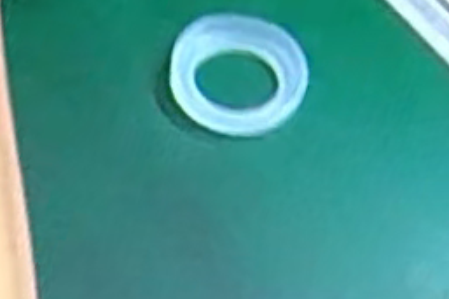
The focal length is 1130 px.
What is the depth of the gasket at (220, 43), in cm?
48.2
